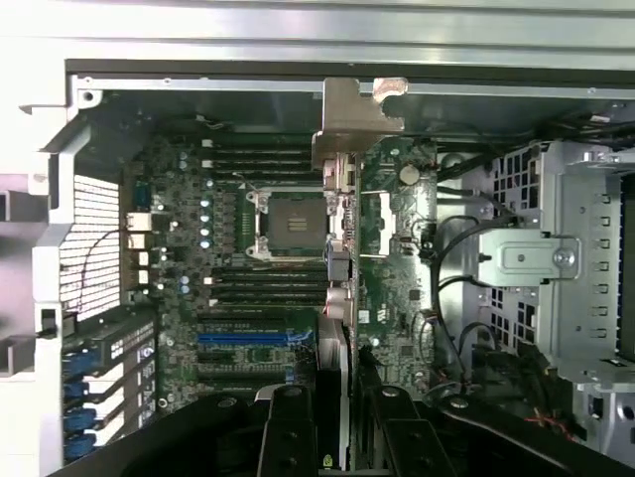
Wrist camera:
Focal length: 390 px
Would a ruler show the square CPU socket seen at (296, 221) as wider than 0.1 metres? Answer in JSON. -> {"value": false}
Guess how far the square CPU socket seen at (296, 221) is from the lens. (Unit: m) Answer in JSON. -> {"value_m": 0.395}
